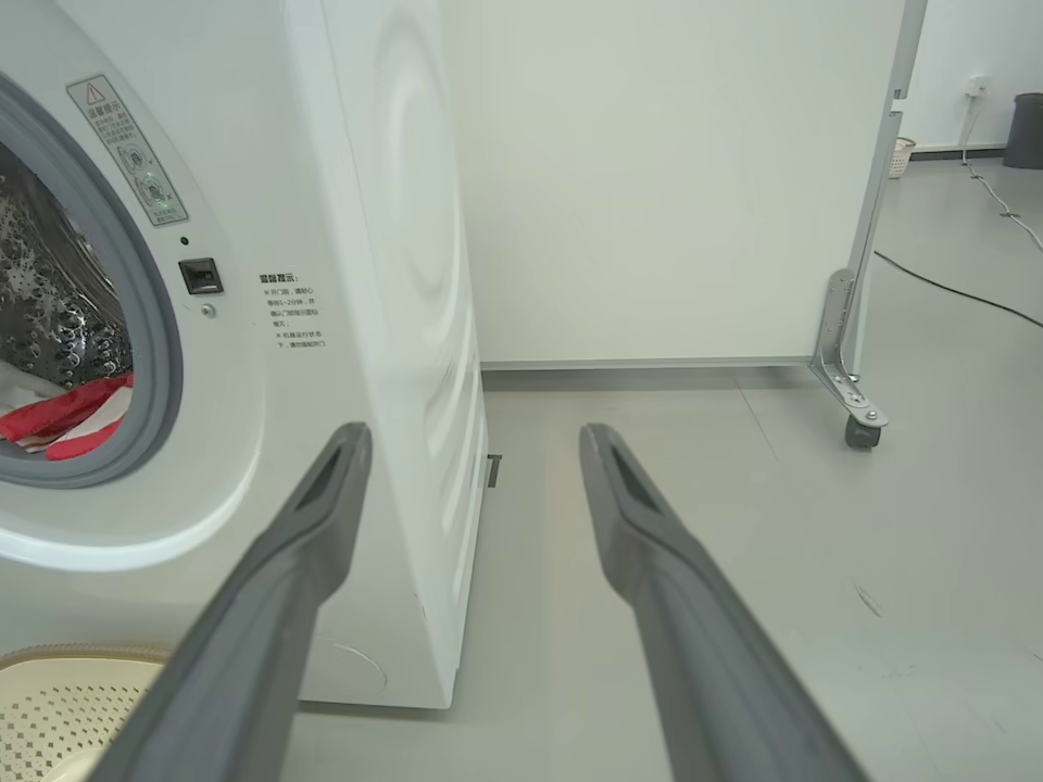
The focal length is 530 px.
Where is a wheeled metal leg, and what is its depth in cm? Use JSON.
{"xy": [867, 421], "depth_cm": 78.8}
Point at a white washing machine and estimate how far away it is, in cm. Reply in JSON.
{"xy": [93, 188], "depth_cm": 29.9}
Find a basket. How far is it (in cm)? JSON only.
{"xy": [32, 715], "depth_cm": 51.3}
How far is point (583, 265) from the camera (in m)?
0.887
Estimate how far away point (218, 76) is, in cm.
24.8
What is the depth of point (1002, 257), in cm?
141.7
